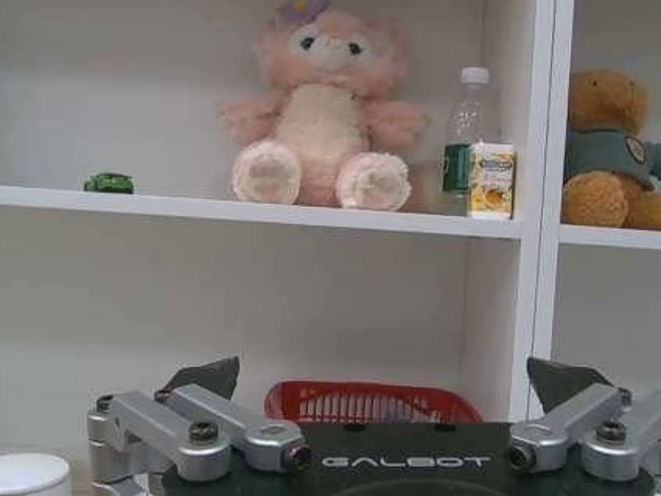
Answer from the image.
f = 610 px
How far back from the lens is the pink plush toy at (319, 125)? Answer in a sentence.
That's 69.3 centimeters.
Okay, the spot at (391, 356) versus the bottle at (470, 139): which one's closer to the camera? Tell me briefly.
Should be the bottle at (470, 139).
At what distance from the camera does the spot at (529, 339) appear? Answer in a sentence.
It's 60.4 centimeters away.
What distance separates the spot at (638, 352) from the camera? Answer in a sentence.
I'd estimate 84.0 centimeters.
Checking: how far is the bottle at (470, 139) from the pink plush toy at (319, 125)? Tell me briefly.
Approximately 17.3 centimeters.
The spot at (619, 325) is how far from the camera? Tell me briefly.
83.9 centimeters from the camera.
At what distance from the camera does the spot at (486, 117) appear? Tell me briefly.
Approximately 69.8 centimeters.
